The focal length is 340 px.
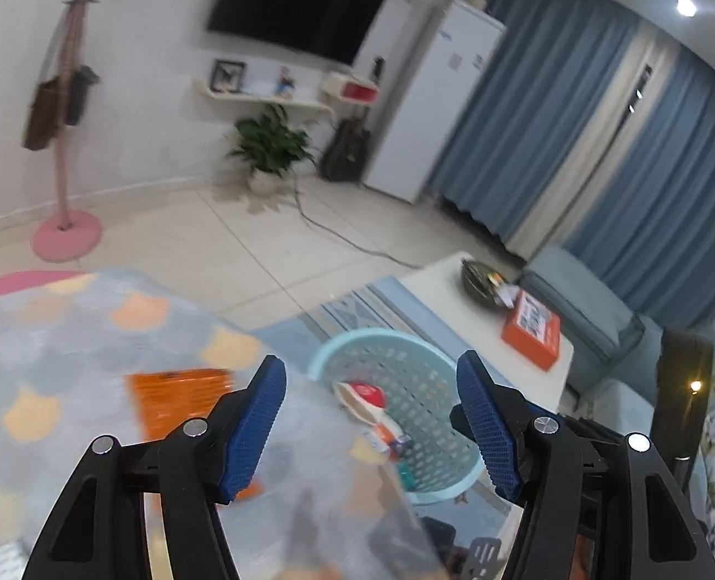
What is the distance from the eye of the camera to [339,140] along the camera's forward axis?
2.320 meters

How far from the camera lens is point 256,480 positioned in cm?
20.9

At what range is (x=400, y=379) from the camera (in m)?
0.550

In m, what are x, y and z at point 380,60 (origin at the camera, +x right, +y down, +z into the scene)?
(0.152, -1.674, 2.051)

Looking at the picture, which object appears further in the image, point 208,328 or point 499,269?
point 499,269

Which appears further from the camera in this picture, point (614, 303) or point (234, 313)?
point (614, 303)

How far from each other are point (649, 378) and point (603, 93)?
2053mm

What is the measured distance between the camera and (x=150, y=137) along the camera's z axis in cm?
132.5

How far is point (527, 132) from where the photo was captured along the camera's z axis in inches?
85.92

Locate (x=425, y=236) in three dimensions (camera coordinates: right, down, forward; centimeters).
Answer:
(49.8, -38.9, 243.3)

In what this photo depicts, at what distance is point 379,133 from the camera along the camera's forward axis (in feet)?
8.373

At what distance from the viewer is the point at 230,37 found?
123.1cm

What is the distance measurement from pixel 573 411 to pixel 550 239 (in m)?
1.434

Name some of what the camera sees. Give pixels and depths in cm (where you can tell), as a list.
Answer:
- pink coat stand [65, 236]
- light-blue perforated basket [444, 483]
- orange box [532, 332]: 105.1 cm
- grey-and-orange patterned cloth [43, 351]
- orange foil wrapper [175, 401]: 21.5 cm
- red-and-white paper cup [364, 395]: 52.0 cm

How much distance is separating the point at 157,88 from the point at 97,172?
0.499 metres

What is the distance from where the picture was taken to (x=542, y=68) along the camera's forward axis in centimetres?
191.9

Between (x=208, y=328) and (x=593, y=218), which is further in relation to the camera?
(x=593, y=218)

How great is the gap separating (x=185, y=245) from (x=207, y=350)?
1328 mm
